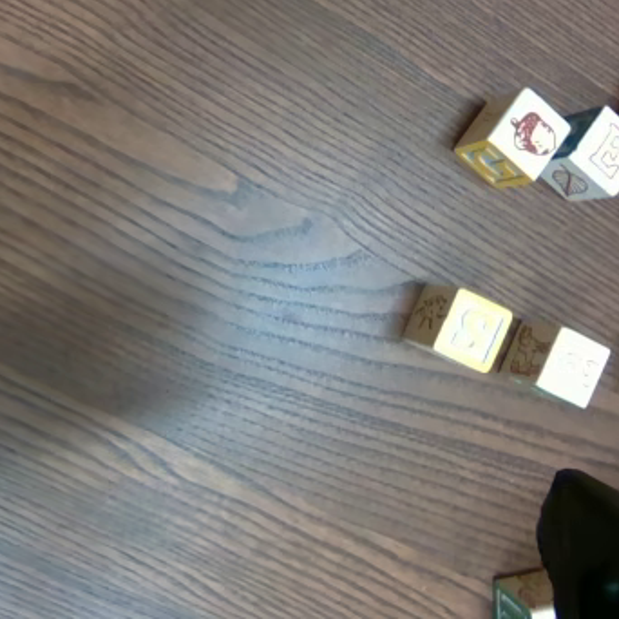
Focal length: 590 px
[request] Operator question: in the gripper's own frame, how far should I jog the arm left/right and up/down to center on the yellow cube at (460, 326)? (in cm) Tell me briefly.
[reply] The gripper should go 10.4 cm right and 5.5 cm down.
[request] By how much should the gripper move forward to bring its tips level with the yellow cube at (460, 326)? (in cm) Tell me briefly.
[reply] I'd say 15.8 cm.
